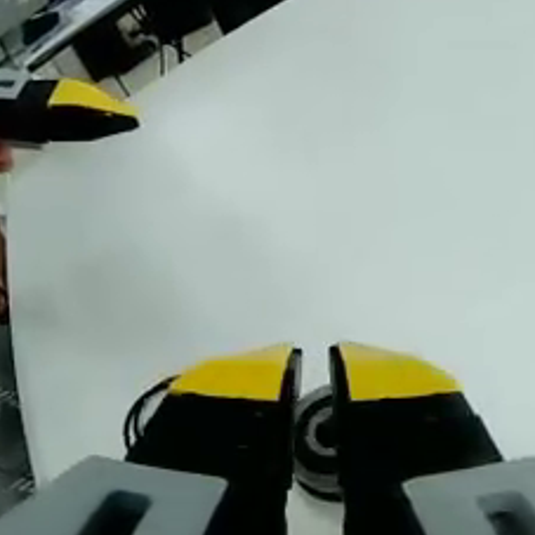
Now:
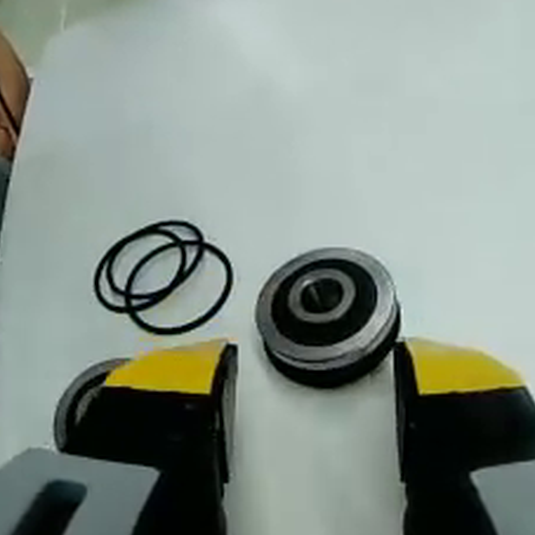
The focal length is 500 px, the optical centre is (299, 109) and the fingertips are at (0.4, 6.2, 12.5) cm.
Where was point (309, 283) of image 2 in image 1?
[320, 423]
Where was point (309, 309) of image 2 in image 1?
[323, 443]
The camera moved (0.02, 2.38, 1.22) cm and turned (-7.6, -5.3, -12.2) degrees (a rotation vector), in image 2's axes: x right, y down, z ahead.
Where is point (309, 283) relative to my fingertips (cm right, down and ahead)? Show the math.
In image 1: (320, 423)
Lens distortion: too large to triangulate
Depth: about 14.0 cm
Right of the camera: about 0.3 cm
Down from the camera: about 5.1 cm
Offset = (right, down, depth) - fingertips = (0.3, 5.1, 14.0) - (0.4, 6.2, 12.5) = (-0.1, -1.1, 1.5) cm
Between the fingers? maybe
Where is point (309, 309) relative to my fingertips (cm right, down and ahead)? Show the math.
In image 1: (323, 443)
Lens distortion: too large to triangulate
Depth: about 13.4 cm
Right of the camera: about 0.3 cm
Down from the camera: about 5.7 cm
Offset = (right, down, depth) - fingertips = (0.3, 5.7, 13.4) - (0.4, 6.2, 12.5) = (-0.1, -0.5, 0.9) cm
Between the fingers? maybe
